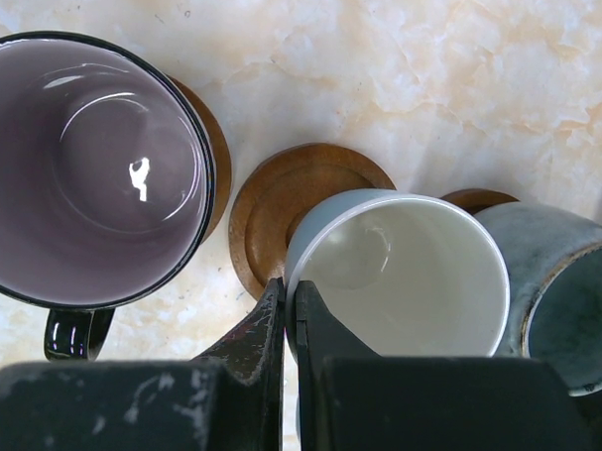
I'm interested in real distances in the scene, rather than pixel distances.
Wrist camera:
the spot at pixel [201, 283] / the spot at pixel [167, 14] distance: 14.9 centimetres.
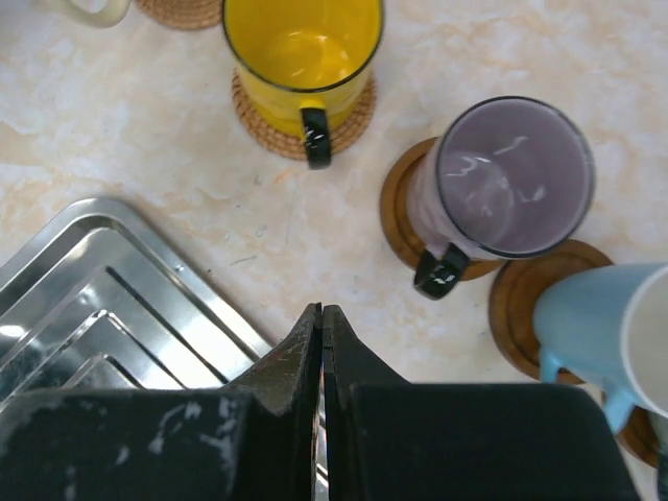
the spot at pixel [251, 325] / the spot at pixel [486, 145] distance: 20.6 centimetres.
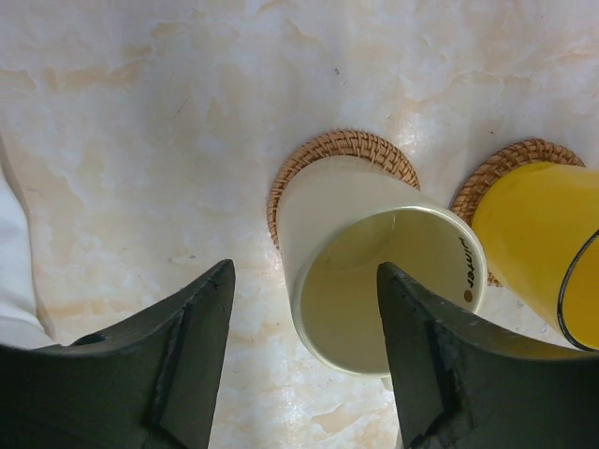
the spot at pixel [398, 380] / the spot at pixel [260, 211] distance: 14.0 centimetres.
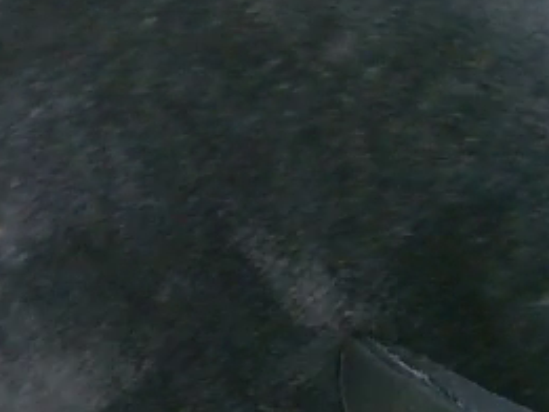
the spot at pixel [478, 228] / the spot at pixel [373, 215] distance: 1.6 centimetres.
